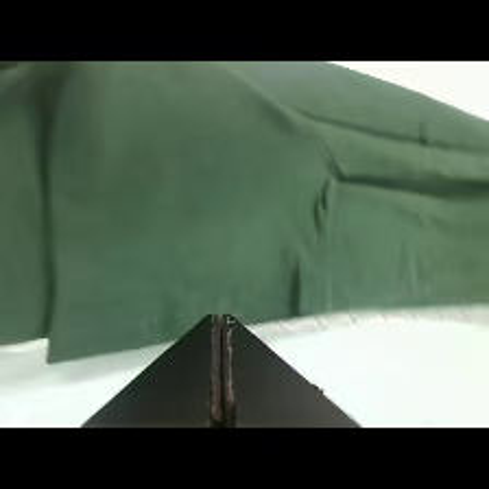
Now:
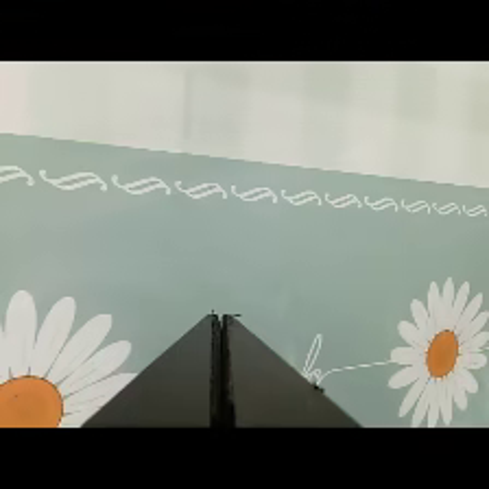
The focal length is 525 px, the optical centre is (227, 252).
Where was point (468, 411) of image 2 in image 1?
out of view
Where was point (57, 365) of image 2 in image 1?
out of view
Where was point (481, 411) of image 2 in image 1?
out of view
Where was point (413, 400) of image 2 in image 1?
out of view
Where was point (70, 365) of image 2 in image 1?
out of view
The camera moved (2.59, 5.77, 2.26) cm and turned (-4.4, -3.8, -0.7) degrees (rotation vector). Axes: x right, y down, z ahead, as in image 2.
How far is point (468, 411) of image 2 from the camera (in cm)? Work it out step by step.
Match in image 1: out of view, so can't triangulate
Depth ≈ 42.9 cm
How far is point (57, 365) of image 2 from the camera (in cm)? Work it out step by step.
Match in image 1: out of view, so can't triangulate
Depth ≈ 25.8 cm
